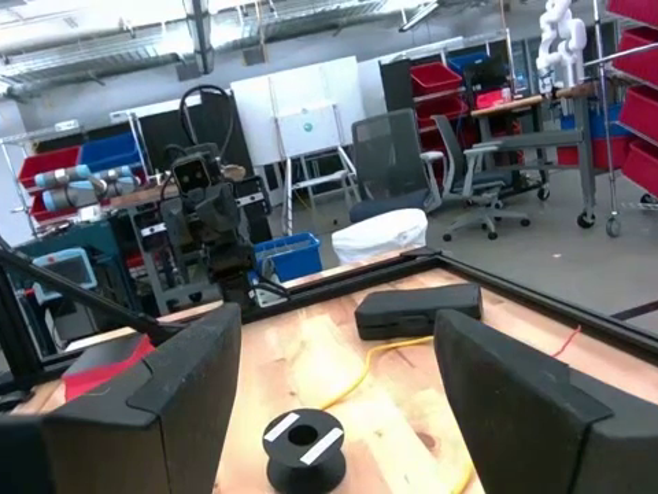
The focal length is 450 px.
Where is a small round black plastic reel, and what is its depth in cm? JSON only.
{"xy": [302, 439], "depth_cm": 37.8}
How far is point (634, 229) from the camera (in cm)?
286.9
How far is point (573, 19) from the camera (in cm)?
285.8
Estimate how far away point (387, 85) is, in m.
4.546
